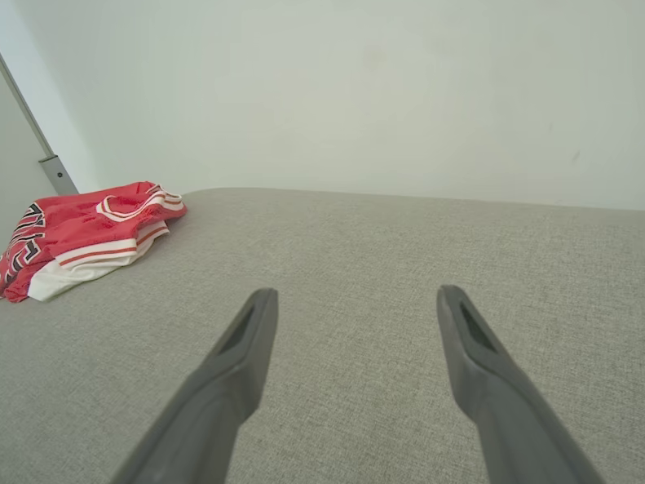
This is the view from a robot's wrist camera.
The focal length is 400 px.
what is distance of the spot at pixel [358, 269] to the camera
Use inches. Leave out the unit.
12.3

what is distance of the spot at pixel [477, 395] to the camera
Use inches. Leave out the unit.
3.0

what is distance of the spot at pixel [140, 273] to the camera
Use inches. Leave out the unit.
16.0

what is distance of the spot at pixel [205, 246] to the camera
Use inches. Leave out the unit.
16.6

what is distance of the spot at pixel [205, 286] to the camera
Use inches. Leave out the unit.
13.7

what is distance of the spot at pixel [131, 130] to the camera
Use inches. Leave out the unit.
38.3

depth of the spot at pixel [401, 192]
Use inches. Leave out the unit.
25.4

